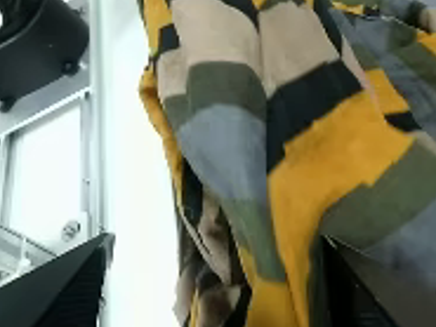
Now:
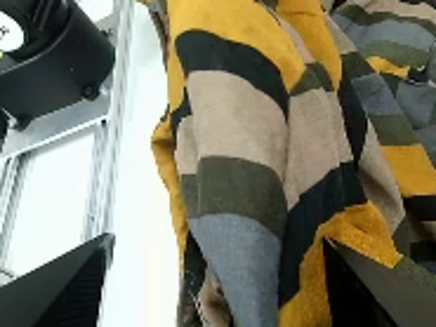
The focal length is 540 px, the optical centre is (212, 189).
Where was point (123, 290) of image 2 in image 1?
[126, 241]
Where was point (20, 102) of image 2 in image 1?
[2, 84]
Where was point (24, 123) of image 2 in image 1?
[9, 104]
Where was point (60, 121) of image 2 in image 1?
[44, 98]
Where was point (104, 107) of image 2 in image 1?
[86, 79]
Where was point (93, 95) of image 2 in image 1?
[73, 70]
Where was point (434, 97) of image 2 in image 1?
[388, 29]
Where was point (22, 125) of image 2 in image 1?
[7, 107]
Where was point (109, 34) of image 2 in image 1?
[81, 12]
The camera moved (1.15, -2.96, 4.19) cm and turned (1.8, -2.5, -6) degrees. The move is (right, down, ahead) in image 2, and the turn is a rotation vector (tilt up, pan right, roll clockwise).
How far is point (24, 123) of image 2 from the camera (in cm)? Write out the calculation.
Match in image 1: (9, 104)
Lens distortion: small
With the camera's turn undone = (9, 104) rotated by (-1.8, 2.5, 6) degrees = (45, 103)
Disparity in x = 45 - 24 = 21 px
Pixels from centre = 45 - 212 = -167 px
Depth = (focal length * move right - pixels from centre * move ahead) / disparity = (540 * 1.15 - (-167) * 4.19) / 21 = (621 - (-699.73)) / 21 = 1320.73 / 21 = 62.9 cm
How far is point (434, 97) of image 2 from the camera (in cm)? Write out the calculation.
Match in image 1: (388, 29)
Lens distortion: small
With the camera's turn undone = (388, 29) rotated by (-1.8, 2.5, 6) degrees = (428, 65)
Disparity in y = 65 - 97 = -32 px
Pixels from centre = 65 - 189 = -124 px
Depth = (focal length * move down - pixels from centre * move ahead) / disparity = (540 * (-2.96) - (-124) * 4.19) / (-32) = (-1598.4 - (-519.56)) / (-32) = -1078.84 / (-32) = 33.7 cm
